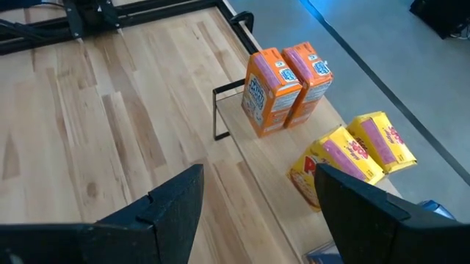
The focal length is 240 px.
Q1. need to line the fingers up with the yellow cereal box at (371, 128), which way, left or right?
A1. right

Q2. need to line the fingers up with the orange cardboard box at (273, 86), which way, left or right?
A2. right

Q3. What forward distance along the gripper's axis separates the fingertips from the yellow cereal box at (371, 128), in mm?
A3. 165

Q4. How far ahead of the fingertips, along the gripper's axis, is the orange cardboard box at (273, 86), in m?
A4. 0.200

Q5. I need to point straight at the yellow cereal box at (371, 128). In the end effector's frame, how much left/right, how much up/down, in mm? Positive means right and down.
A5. [143, 38]

